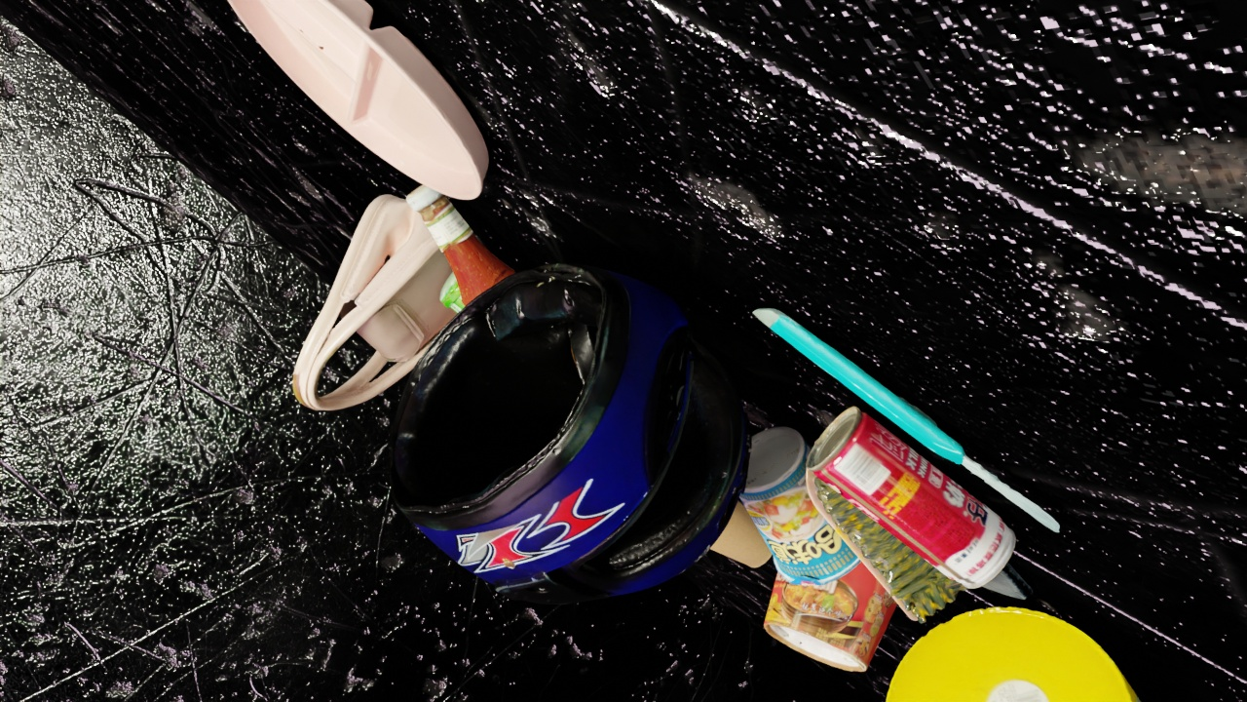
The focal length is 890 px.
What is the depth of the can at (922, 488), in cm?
59.1
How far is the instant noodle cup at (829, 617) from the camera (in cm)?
91.8
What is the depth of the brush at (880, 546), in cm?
65.8
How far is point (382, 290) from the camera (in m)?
0.90
